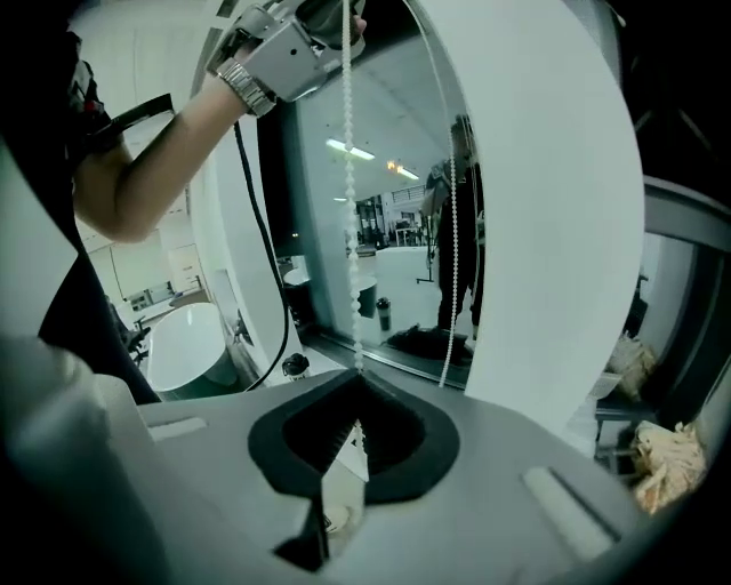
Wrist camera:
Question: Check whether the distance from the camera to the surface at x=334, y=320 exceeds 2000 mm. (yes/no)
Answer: no

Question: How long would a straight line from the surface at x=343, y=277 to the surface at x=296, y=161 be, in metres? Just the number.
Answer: 0.705

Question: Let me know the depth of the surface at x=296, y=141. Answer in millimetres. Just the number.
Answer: 721

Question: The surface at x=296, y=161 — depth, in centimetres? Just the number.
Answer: 77.4

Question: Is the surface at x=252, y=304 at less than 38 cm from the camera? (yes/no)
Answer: no

